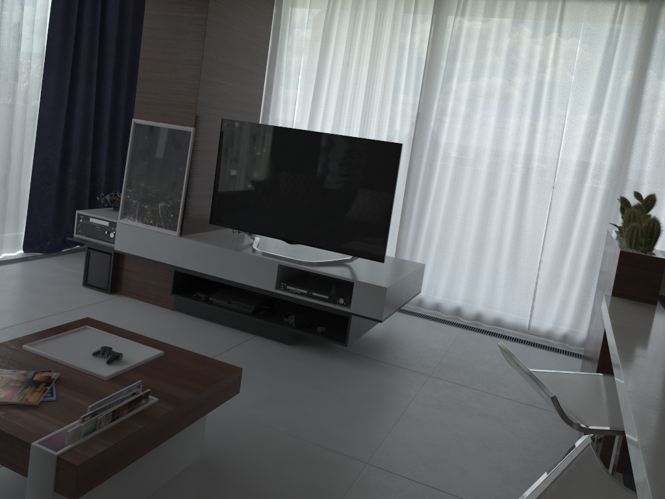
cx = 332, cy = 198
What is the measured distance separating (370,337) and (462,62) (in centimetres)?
220

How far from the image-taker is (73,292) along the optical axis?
152 inches

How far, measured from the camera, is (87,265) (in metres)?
3.98

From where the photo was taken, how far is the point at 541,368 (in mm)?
3681

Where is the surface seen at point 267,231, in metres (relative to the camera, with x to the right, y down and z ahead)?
(-0.41, 0.21, 3.64)

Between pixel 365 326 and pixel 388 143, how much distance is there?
1122 millimetres

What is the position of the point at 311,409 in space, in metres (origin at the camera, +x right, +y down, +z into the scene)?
(-0.10, 0.99, 2.69)

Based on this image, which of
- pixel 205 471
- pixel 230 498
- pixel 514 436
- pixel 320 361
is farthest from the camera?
pixel 320 361

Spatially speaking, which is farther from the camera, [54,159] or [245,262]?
[54,159]

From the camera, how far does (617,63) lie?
4.04 m

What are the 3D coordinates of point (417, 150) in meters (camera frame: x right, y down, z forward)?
(0.68, -0.38, 4.59)

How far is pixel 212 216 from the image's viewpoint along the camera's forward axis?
150 inches

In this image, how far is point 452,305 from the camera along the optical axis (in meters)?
4.54

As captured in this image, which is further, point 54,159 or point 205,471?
point 54,159

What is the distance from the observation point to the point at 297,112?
16.5ft

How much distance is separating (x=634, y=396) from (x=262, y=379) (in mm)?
1952

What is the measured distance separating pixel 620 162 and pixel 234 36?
2.80m

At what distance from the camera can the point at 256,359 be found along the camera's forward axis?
3.17 metres

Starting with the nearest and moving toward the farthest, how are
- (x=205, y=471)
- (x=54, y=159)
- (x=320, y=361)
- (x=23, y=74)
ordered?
(x=205, y=471) → (x=320, y=361) → (x=23, y=74) → (x=54, y=159)

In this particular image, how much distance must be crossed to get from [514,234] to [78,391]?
331 cm

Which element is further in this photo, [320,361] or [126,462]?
[320,361]

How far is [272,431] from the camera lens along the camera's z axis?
244 cm

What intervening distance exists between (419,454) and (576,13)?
10.6ft
